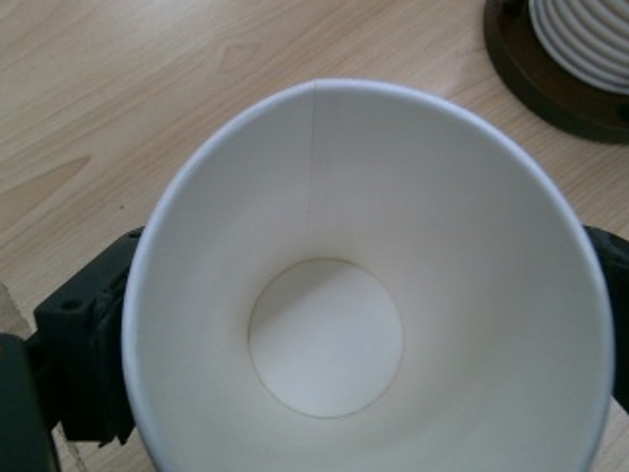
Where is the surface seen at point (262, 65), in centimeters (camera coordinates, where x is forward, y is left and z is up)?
(18.1, 2.2, 7.2)

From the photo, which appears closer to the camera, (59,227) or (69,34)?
(59,227)

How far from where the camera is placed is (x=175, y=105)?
173 mm

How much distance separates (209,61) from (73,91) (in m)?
0.056

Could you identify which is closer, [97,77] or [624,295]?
[624,295]

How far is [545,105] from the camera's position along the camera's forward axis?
6.82 inches

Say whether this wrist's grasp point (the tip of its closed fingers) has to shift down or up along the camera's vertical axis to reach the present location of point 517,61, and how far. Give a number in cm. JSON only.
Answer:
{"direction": "up", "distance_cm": 7.4}

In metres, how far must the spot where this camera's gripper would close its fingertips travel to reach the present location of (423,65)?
0.112

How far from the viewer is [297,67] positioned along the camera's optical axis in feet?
0.595

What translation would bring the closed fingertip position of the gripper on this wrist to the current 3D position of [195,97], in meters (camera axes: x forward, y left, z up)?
(0.064, 0.060, 0.059)

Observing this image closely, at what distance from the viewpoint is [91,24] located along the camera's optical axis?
18.3 centimetres

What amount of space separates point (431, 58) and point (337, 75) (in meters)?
0.043

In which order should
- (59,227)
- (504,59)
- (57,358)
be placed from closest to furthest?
1. (57,358)
2. (59,227)
3. (504,59)

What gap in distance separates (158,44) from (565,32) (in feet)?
0.539

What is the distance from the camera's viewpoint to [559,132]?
0.179m

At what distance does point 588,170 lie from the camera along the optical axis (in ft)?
0.572

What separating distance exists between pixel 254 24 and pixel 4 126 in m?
0.109

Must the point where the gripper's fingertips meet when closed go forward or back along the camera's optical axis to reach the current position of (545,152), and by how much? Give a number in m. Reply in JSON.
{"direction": "forward", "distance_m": 0.064}

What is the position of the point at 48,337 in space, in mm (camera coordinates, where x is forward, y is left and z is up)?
(62, 39, -15)

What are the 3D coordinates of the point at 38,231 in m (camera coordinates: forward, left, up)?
(0.156, 0.101, 0.002)

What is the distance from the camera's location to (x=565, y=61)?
0.555 feet

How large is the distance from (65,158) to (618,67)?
21.3 cm

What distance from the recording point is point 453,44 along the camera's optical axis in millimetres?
189

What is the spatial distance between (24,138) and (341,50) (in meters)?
0.133

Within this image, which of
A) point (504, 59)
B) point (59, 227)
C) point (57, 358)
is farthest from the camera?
point (504, 59)

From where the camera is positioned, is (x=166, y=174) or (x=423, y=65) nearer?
(x=166, y=174)

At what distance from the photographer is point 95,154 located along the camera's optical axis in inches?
6.53
